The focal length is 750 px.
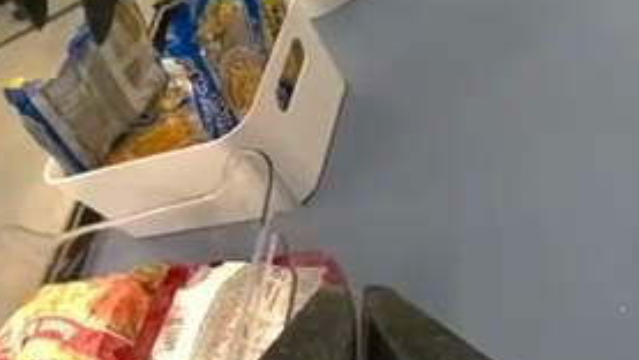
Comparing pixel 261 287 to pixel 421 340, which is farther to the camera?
pixel 261 287

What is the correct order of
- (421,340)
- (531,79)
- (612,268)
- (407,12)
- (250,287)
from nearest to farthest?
(421,340)
(612,268)
(250,287)
(531,79)
(407,12)

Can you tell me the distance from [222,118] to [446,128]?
13.6 cm

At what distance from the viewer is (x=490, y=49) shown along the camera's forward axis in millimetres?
480

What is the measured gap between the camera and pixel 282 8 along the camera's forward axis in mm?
465

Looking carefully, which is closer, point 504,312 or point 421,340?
point 421,340

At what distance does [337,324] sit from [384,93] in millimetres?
428

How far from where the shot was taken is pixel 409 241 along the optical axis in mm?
416

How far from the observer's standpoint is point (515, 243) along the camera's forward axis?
379mm

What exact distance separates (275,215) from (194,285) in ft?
0.362

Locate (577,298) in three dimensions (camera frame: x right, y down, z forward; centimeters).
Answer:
(11.6, 5.4, 34.1)

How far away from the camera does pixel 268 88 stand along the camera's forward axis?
0.446 m

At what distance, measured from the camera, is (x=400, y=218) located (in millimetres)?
432

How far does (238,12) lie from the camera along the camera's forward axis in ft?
1.376

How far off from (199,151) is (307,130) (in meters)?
0.080

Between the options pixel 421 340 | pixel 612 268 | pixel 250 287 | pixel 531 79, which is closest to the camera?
pixel 421 340

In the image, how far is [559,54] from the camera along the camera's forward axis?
1.454ft

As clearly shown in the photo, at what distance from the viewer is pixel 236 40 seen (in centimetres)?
41.5

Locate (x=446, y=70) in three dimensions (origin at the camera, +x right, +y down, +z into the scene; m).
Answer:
(0.082, -0.071, 0.489)

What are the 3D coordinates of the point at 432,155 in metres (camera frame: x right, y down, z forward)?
(0.067, -0.014, 0.449)

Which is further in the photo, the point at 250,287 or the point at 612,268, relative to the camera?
the point at 250,287

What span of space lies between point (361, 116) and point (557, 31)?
0.135m

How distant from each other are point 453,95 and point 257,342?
0.208 metres
